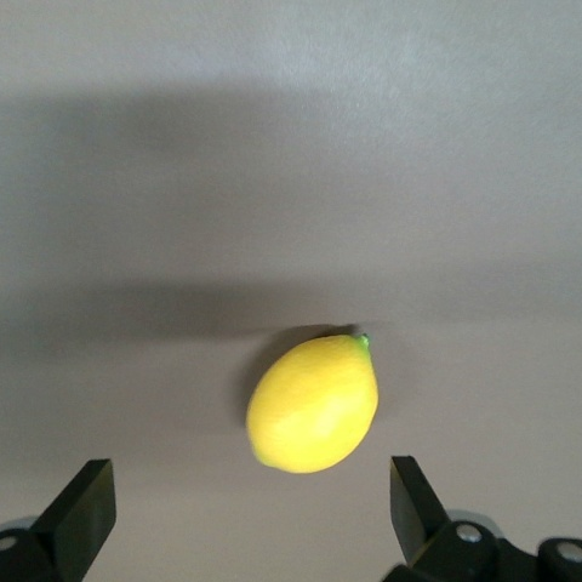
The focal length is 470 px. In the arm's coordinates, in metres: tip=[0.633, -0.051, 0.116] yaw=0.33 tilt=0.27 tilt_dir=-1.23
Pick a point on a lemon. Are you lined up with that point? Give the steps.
Lemon: pixel (314, 400)
Where the gripper would land: (261, 330)
Gap right in the image ≈ 0.026 m
Gap up in the image ≈ -0.012 m
Image right, in the arm's axes = (cos(yaw), sin(yaw)) = (cos(0.33), sin(0.33)) = (0.946, 0.324)
Image up, in the arm's axes = (-sin(yaw), cos(yaw)) = (-0.324, 0.946)
Move = gap right · image right + gap up · image up = 0.026 · (0.946, 0.324) + (-0.012) · (-0.324, 0.946) = (0.028, -0.003) m
Target = tip + move = (0.633, -0.051) + (0.028, -0.003) = (0.661, -0.054) m
Distance to move = √(0.028² + (-0.003)²) = 0.028 m
Lined up (within 0.02 m)? 0.028 ≥ 0.02, so no
